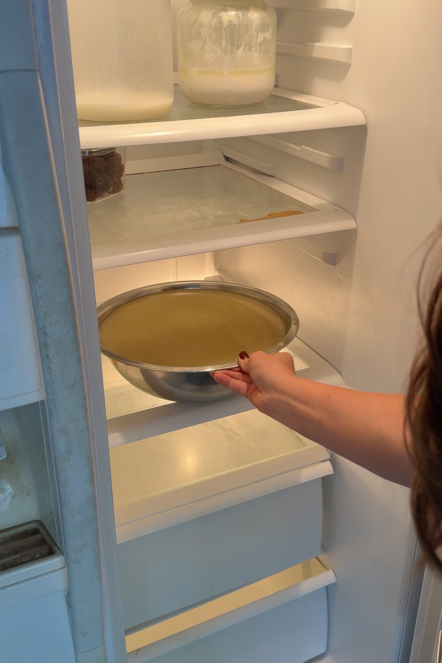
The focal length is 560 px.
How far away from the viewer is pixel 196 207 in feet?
3.55

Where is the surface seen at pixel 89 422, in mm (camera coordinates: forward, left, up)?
(585, 136, -94)

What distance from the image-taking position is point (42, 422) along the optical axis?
23.4 inches

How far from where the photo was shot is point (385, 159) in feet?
3.00

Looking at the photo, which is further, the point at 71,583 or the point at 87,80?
the point at 87,80

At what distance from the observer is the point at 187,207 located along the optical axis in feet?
3.56

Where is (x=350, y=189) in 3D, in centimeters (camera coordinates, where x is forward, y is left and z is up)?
(102, -23, 25)

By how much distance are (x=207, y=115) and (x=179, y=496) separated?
2.25 ft

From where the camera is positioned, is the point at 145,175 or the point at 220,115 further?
the point at 145,175

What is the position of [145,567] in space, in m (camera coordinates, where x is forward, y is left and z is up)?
(1.07, 0.14, -0.45)

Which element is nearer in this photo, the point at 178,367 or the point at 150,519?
the point at 178,367

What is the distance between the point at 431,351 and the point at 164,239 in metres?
0.55

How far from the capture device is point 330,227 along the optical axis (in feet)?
3.26

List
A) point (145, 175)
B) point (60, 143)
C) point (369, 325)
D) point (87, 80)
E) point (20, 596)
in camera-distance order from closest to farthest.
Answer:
point (60, 143)
point (20, 596)
point (87, 80)
point (369, 325)
point (145, 175)

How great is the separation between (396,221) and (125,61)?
0.49 m

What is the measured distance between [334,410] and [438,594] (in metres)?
0.45

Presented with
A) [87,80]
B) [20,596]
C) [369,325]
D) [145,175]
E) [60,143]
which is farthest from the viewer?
[145,175]

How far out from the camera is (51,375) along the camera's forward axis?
54cm

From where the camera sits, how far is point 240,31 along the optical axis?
90cm

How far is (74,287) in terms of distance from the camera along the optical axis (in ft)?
1.82

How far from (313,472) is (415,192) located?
61 centimetres

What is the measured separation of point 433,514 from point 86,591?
40 cm

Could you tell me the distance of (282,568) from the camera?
4.10ft
